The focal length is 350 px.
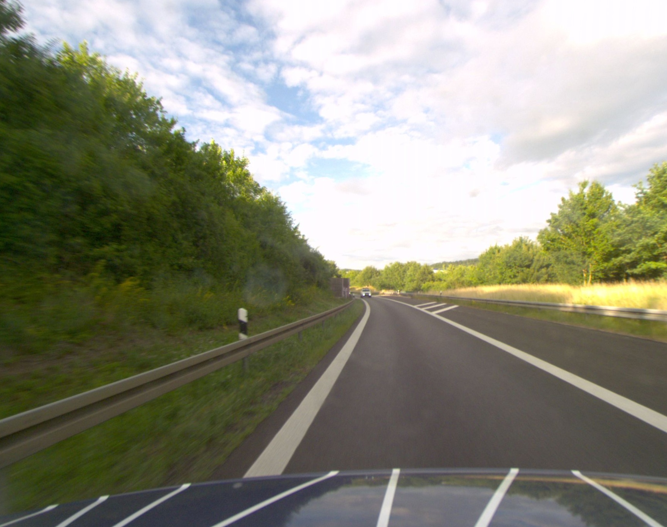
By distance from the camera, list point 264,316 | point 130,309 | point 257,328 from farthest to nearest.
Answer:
point 264,316 → point 257,328 → point 130,309

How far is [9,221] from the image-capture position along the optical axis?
25.7 ft

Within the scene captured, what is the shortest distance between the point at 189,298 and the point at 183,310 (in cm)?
179

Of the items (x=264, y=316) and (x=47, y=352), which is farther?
(x=264, y=316)

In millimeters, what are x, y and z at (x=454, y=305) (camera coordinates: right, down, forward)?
(10363, 3561, 28046)

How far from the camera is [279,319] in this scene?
1677 centimetres

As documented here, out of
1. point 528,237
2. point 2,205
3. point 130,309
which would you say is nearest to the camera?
point 2,205

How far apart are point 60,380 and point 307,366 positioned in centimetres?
410

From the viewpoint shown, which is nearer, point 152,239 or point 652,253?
point 152,239

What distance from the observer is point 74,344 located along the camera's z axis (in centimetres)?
711

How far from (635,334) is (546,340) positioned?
2.50 meters

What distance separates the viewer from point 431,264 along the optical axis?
69308 mm

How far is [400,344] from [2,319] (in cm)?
809

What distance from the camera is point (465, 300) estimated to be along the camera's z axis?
28405 millimetres

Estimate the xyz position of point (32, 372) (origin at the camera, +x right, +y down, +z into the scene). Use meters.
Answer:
(-4.43, 1.69, 6.09)

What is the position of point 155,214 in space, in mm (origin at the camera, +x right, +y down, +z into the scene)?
(-4928, -1331, 11398)

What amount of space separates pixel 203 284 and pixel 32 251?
5882mm

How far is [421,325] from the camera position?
48.2 feet

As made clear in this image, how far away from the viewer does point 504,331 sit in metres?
11.4

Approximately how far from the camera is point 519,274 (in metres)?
43.4

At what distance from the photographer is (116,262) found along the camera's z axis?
1083 cm

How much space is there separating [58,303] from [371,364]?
592 centimetres

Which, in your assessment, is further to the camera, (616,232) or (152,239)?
(616,232)
